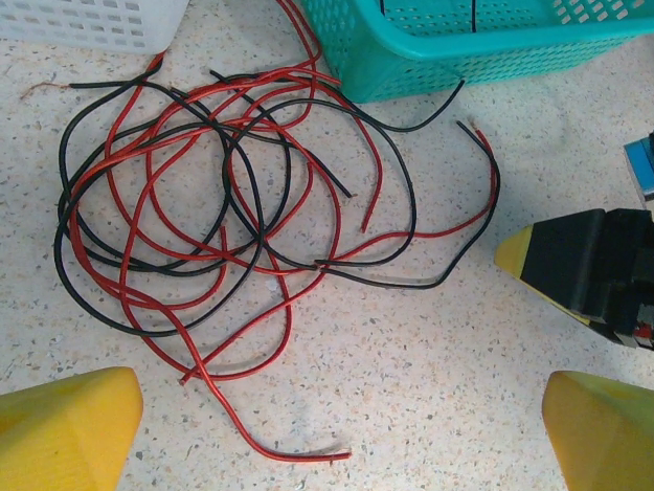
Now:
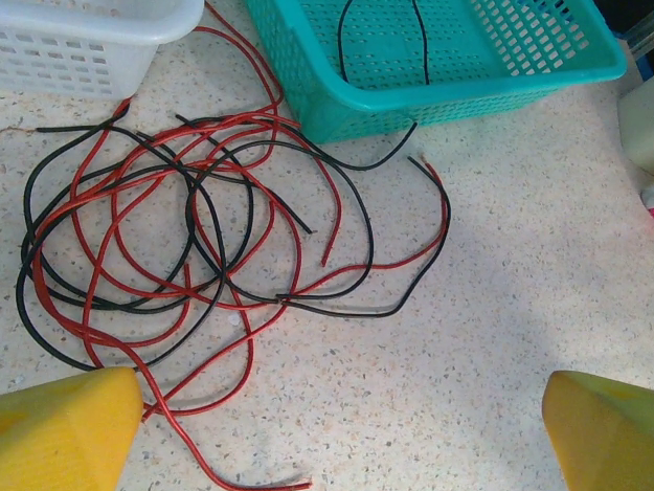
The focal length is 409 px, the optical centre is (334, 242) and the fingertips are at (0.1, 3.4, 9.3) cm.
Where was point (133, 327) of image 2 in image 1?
[170, 290]
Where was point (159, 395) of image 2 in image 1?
[198, 358]
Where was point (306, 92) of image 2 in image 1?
[347, 46]
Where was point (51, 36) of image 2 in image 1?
out of view
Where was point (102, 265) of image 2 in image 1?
[137, 225]
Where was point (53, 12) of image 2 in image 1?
out of view
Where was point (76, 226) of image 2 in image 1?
[112, 185]
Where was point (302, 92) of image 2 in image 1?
[343, 47]
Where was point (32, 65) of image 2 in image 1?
[64, 13]
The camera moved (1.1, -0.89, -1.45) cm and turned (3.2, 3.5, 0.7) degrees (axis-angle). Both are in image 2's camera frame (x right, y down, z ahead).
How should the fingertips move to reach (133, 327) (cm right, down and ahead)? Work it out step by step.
Same point in image 1: (170, 290)
Lens distortion: small
Without the rotation = (170, 290) rotated by (-3.2, -3.5, -0.7) degrees = (139, 317)
Disparity in y = 317 - 327 = -10 px
Pixels from centre = 317 - 242 = 75 px
Depth = (focal length · move down - pixels from centre · move ahead) / disparity = (409 · (-0.89) - 75 · (-1.45)) / (-10) = (-364.01 - (-108.75)) / (-10) = -255.26 / (-10) = 25.5 cm
Right of the camera ≈ -12.7 cm
Down from the camera ≈ 5.4 cm
From the fingertips = (right, down, depth) - fingertips = (-12.7, 5.4, 25.5) - (0.1, 3.4, 9.3) = (-12.8, 2.0, 16.2) cm
Between the fingers? no
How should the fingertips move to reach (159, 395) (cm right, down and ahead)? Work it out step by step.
Same point in image 1: (198, 358)
Lens distortion: small
Without the rotation = (198, 358) rotated by (-3.2, -3.5, -0.7) degrees = (169, 388)
Disparity in x = 169 - 159 = 10 px
Pixels from centre = 169 - 334 = -165 px
Depth = (focal length · move right - pixels from centre · move ahead) / disparity = (409 · 1.1 - (-165) · (-1.45)) / 10 = (449.9 - 239.25) / 10 = 210.65 / 10 = 21.1 cm
Right of the camera = (x - centre x) · depth / focal length = (159 - 334) · 21.1 / 409 = -9.0 cm
Down from the camera = (y - centre y) · depth / focal length = (395 - 242) · 21.1 / 409 = 7.9 cm
From the fingertips = (right, down, depth) - fingertips = (-9.0, 7.9, 21.1) - (0.1, 3.4, 9.3) = (-9.1, 4.5, 11.8) cm
Between the fingers? no
